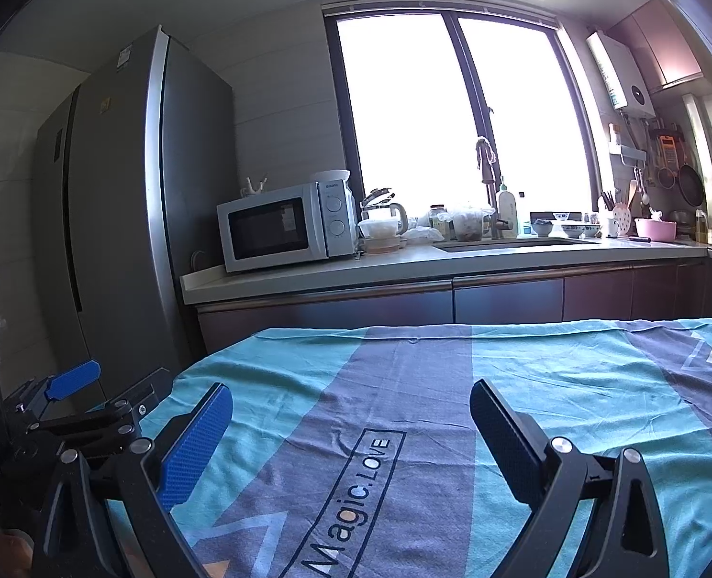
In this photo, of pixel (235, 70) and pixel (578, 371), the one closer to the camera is pixel (578, 371).
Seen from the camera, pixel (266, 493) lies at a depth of 17 cm.
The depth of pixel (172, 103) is 69 cm.
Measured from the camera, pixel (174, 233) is 75 cm away.
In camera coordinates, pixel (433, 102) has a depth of 121 cm.
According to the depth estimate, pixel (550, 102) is 114 cm from the camera.
